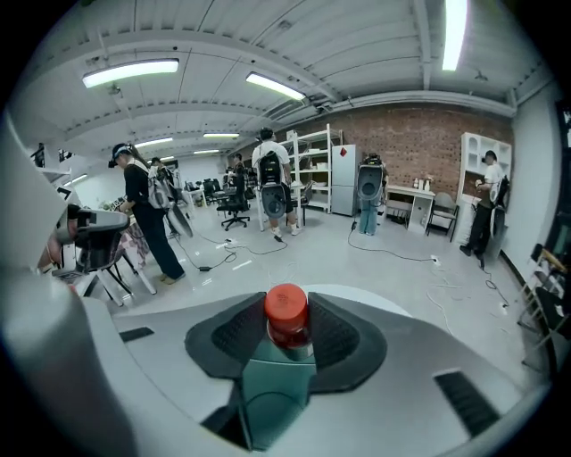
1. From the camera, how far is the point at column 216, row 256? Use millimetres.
1723 mm
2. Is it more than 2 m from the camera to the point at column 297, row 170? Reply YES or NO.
YES
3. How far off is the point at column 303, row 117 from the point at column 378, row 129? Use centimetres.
208.6 cm
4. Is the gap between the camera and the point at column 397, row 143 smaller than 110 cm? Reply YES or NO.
NO
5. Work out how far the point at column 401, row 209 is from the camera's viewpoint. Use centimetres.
226.0 cm
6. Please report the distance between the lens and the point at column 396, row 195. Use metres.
2.313 m
